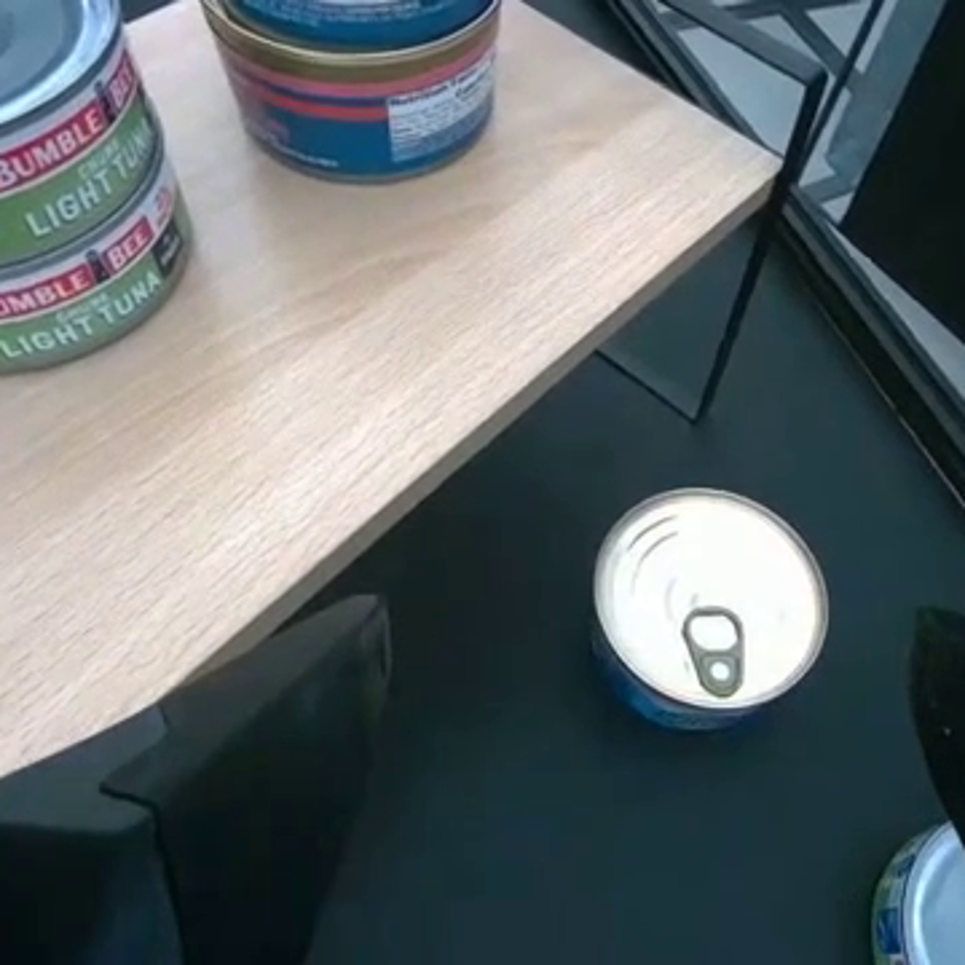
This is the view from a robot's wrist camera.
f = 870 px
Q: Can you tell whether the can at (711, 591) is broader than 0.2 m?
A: No
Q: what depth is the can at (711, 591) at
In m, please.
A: 0.315 m
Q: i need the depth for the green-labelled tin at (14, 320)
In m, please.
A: 0.195 m
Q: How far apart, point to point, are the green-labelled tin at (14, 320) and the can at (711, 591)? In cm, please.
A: 22.7 cm
